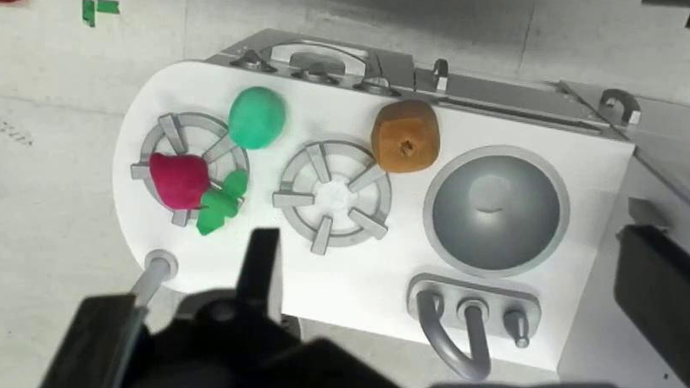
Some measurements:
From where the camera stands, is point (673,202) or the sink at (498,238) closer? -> point (673,202)
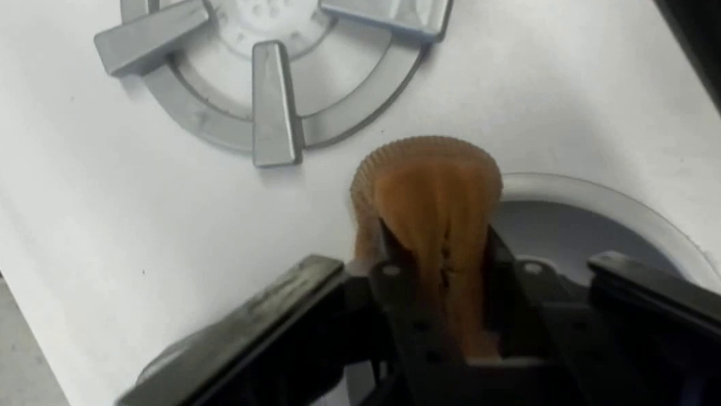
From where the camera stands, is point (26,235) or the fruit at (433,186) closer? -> fruit at (433,186)
